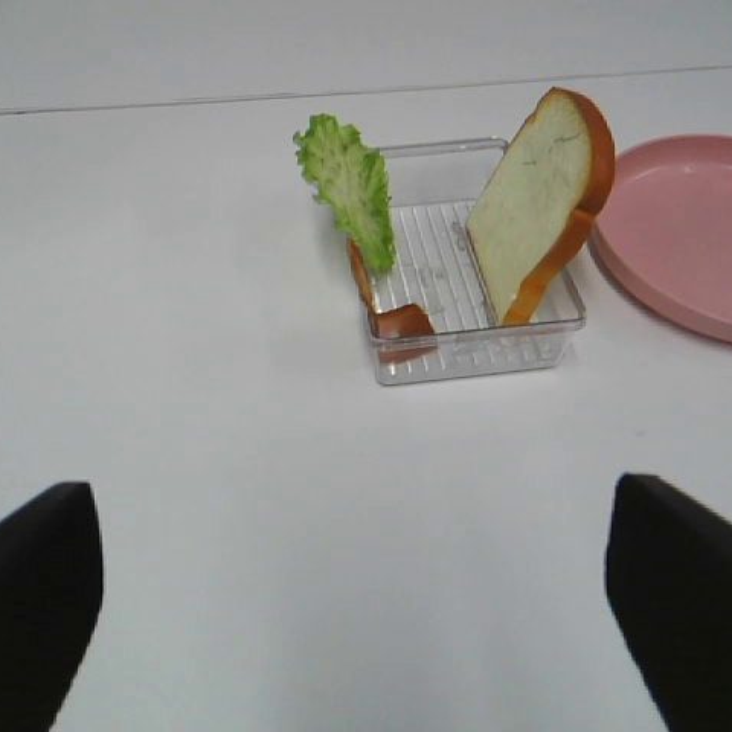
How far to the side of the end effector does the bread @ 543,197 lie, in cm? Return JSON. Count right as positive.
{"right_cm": 12.5}
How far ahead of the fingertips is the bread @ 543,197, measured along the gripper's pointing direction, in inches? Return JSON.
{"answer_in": 14.4}
